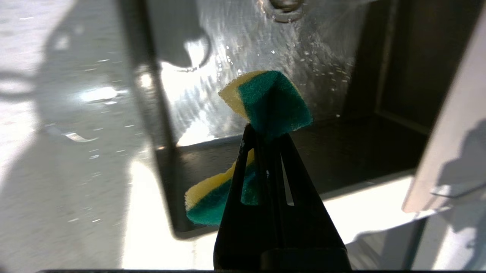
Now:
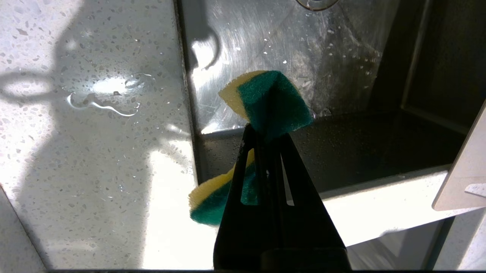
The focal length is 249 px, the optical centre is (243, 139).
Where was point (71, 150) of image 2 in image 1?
[32, 177]
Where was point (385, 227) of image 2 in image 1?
[361, 230]
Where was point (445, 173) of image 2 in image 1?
[410, 177]
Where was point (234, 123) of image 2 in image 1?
[211, 134]
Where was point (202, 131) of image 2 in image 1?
[177, 144]
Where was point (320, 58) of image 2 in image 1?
[293, 68]
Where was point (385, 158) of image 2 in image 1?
[355, 164]
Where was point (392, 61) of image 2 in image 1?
[363, 69]
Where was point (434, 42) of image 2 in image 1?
[401, 49]
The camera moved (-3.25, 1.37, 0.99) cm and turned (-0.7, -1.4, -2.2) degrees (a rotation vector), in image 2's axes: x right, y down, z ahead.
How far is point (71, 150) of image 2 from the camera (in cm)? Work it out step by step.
Same point in image 1: (32, 177)
Lens distortion: small
With the camera's turn undone = (32, 177) rotated by (0.7, 1.4, 2.2) degrees = (41, 165)
Shift in x = 41 - 71 = -30 px
Pixels from centre = 41 - 243 = -202 px
Depth = (focal length * move right - pixels from centre * move ahead) / shift = (249 * (-3.25) - (-202) * 0.99) / (-30) = (-809.25 - (-199.98)) / (-30) = -609.27 / (-30) = 20.3 cm
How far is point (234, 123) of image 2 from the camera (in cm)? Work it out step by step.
Same point in image 1: (211, 134)
Lens distortion: small
With the camera's turn undone = (211, 134) rotated by (0.7, 1.4, 2.2) degrees = (217, 130)
Shift in x = 217 - 234 = -17 px
Pixels from centre = 217 - 243 = -26 px
Depth = (focal length * move right - pixels from centre * move ahead) / shift = (249 * (-3.25) - (-26) * 0.99) / (-17) = (-809.25 - (-25.74)) / (-17) = -783.51 / (-17) = 46.1 cm
